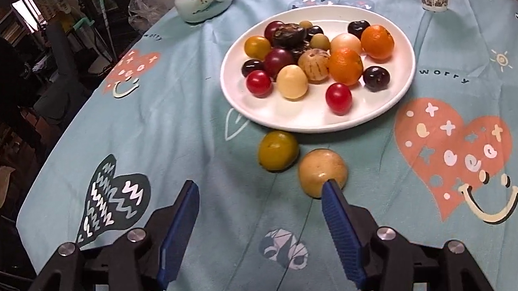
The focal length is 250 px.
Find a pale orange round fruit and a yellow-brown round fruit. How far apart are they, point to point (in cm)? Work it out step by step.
Pale orange round fruit: at (346, 68), depth ≈ 27.1 cm
Yellow-brown round fruit: at (319, 167), depth ≈ 21.7 cm
Offset across the image ≈ 11.0 cm
Depth offset = 27.1 - 21.7 = 5.4 cm
Total distance = sqrt(offset across the image^2 + depth offset^2) = sqrt(11.0^2 + 5.4^2) = 12.3 cm
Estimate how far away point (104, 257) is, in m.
0.065
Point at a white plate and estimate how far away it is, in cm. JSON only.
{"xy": [307, 114], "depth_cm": 28.5}
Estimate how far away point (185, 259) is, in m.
0.219
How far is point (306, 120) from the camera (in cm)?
28.0
